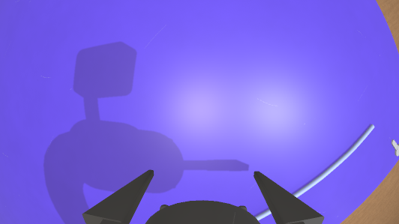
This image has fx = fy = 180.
Q: Please estimate how far the key lies ahead of the gripper tips along its pointing axis. Tell me briefly.
A: 1.9 centimeters or so.
Q: With depth held fixed, what translation aligns the gripper with the key? Tell me briefly.
A: Roughly 31.3 centimeters to the right and 0.8 centimeters up.
